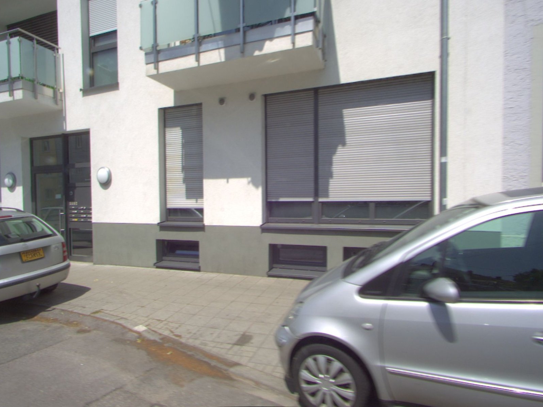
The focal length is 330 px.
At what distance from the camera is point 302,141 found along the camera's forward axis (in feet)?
20.3

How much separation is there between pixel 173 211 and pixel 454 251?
6.21m

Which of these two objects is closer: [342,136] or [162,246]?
[342,136]

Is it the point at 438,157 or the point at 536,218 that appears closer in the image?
the point at 536,218

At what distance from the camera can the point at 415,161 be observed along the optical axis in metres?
5.57

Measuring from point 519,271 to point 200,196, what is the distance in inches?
212

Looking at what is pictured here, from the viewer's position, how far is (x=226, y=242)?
21.3 ft

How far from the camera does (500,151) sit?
5.01 m

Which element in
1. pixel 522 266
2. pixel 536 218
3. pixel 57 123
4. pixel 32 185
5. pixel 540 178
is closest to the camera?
pixel 536 218

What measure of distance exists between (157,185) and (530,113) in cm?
654

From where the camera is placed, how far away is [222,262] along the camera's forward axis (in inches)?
256

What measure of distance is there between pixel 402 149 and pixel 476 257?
2789 mm

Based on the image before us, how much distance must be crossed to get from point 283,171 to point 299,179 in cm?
35

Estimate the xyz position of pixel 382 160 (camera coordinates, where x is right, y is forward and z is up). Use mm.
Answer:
(1875, 5722, 689)

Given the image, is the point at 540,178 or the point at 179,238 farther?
the point at 179,238

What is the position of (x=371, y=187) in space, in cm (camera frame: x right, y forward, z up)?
(171, 580, 26)

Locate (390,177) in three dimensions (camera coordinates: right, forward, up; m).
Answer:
(1.99, 5.68, 0.41)

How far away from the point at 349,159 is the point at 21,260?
17.2ft

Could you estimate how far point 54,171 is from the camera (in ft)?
27.4

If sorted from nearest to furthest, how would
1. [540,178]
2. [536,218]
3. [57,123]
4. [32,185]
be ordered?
[536,218] < [540,178] < [57,123] < [32,185]

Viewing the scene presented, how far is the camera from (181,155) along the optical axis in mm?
7043

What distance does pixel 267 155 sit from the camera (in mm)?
6388

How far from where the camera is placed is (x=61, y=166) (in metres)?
9.71
